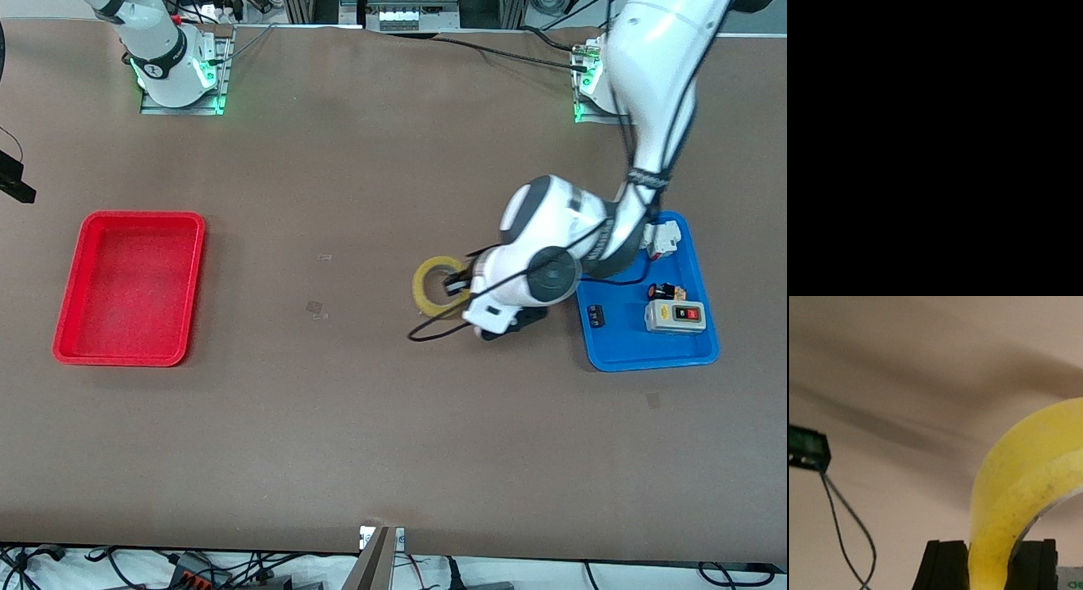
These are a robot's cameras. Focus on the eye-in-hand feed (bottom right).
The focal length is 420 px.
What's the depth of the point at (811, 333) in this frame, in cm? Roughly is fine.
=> ~22 centimeters
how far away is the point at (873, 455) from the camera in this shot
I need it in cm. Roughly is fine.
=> ~26 centimeters
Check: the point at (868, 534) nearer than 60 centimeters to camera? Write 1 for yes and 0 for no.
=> 1
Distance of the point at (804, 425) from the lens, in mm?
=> ~251 millimeters
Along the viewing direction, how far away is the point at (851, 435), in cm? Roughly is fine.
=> ~25 centimeters
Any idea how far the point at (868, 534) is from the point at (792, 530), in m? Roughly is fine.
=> ~0.05 meters
